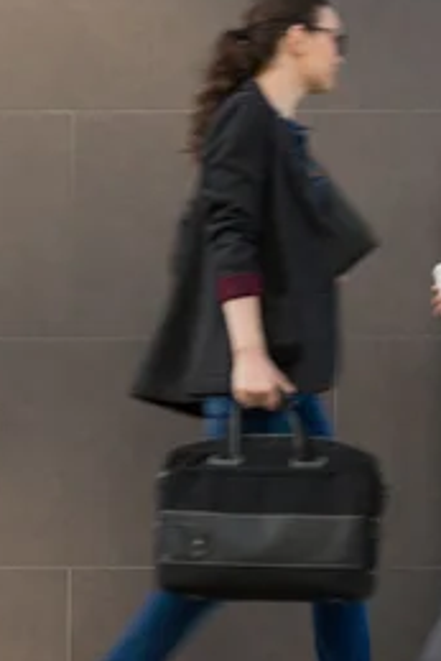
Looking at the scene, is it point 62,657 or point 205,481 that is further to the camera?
point 62,657

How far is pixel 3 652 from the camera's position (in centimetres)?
1282

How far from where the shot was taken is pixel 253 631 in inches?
502

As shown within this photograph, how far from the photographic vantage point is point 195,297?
10818mm

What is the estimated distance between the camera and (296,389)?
1062cm

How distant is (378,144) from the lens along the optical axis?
13.0 metres

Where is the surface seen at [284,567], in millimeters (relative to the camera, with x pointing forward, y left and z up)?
(9913, -135, -502)

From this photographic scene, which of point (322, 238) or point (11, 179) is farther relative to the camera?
point (11, 179)

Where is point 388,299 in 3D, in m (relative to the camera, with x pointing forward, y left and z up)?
(12.93, -0.46, 0.08)

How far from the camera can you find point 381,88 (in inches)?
515

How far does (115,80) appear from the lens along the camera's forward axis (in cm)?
1315

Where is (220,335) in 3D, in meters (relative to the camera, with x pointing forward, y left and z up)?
(10.56, 0.00, -0.01)

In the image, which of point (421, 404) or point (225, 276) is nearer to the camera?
point (225, 276)

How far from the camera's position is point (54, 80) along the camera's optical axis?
13164mm

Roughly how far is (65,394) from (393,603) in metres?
1.08

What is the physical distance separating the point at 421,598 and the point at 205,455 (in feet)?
9.20

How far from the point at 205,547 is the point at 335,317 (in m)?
1.01

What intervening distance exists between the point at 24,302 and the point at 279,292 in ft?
7.93

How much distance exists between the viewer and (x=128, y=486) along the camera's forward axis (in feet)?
42.3

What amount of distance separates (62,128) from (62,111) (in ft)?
0.17

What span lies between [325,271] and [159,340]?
1.36 ft
